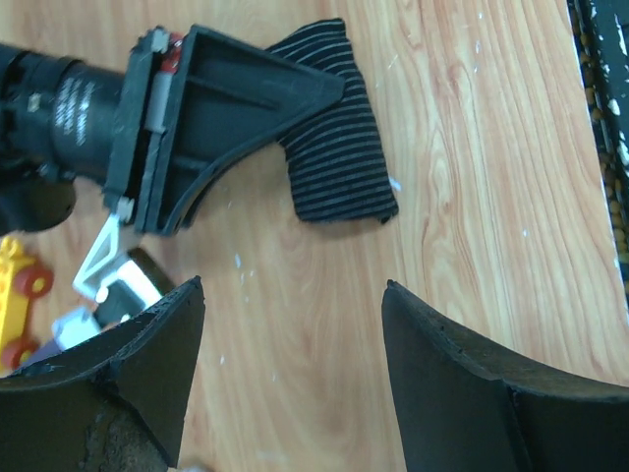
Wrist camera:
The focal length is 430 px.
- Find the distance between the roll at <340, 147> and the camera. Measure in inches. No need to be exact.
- Depth: 9 inches.
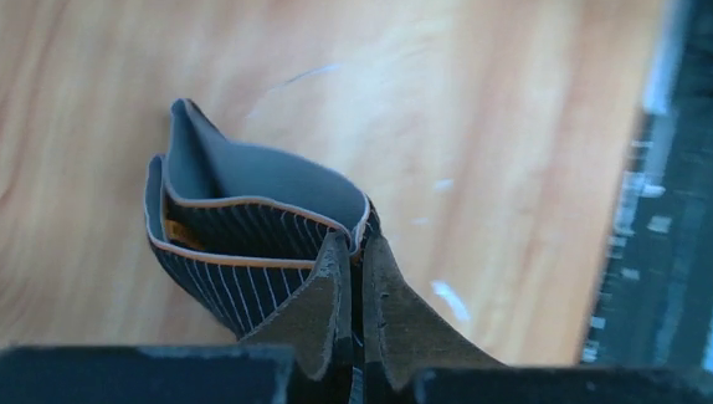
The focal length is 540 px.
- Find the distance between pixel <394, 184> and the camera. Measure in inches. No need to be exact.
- Depth: 12 inches.
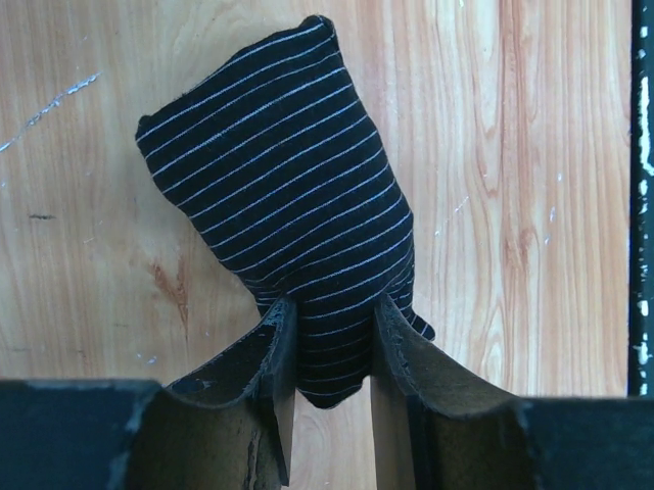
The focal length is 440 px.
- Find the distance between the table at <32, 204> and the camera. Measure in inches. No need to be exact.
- Depth: 6 inches.
